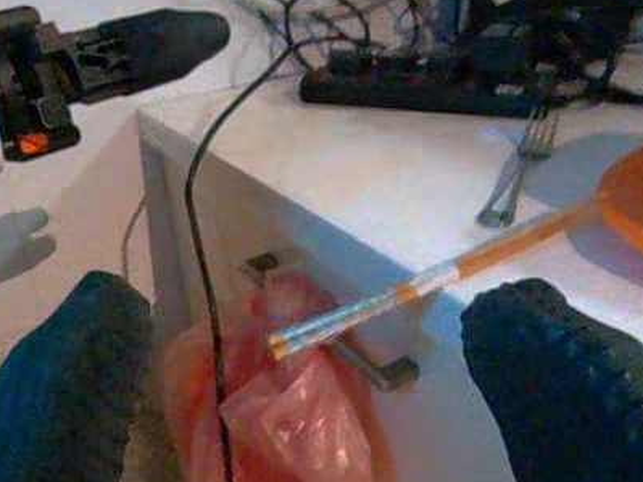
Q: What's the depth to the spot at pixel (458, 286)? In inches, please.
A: roughly 14.2 inches
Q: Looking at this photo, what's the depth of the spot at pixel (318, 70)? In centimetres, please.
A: roughly 69.5 centimetres
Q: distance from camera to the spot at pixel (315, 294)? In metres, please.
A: roughly 0.479 metres
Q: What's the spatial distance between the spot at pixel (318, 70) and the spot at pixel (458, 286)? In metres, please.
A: roughly 0.401 metres
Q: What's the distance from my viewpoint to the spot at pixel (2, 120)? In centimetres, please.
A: roughly 26.2 centimetres
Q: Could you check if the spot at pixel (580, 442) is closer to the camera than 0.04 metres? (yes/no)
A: no
